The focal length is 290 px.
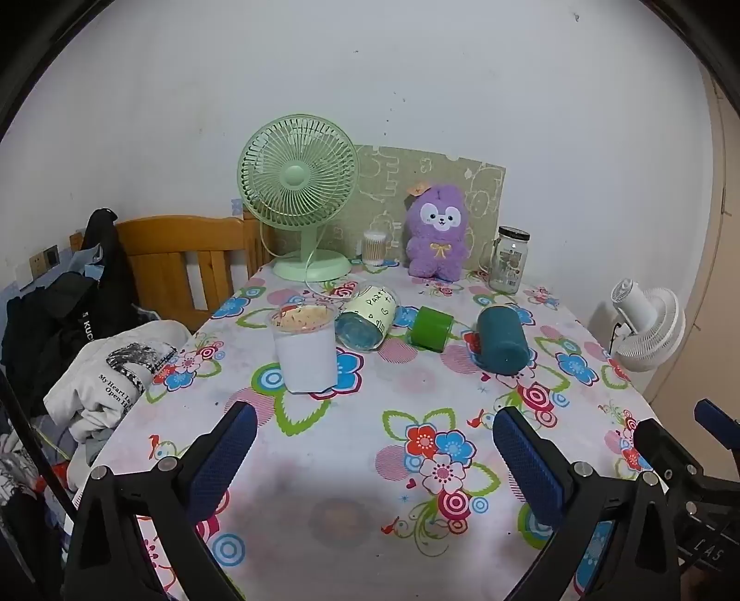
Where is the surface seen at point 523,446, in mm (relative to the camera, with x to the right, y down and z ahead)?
(50, 41, 78)

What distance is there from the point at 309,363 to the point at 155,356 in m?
0.41

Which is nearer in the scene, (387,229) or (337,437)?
(337,437)

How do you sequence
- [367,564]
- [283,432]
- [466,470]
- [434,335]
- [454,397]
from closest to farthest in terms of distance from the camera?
1. [367,564]
2. [466,470]
3. [283,432]
4. [454,397]
5. [434,335]

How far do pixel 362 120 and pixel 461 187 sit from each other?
284mm

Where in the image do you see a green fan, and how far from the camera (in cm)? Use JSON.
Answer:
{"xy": [300, 194], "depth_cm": 43.8}

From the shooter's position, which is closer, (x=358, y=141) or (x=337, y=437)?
(x=337, y=437)

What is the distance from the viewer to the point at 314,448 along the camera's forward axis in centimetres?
23.5

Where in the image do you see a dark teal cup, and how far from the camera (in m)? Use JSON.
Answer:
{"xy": [502, 340], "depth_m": 0.322}

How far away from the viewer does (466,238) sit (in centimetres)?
66.9

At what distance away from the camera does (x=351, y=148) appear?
0.42 metres

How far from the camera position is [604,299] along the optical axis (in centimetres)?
71.9

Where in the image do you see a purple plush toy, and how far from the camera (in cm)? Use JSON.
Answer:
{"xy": [437, 230], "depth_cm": 57.2}

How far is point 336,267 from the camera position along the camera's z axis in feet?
1.93

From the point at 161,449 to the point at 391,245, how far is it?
63.7 cm

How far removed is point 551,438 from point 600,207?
74.0 cm

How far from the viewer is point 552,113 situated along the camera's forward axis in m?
0.47

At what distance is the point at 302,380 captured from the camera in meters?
0.28

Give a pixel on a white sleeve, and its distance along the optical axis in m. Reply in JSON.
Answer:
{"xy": [305, 346], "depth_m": 0.266}

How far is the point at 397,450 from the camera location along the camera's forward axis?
24.0 cm

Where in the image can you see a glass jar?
(508,265)

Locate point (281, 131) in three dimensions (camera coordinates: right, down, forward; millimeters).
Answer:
(-154, -325, 386)

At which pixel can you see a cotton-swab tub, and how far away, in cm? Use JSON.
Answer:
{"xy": [374, 247], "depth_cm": 64.5}
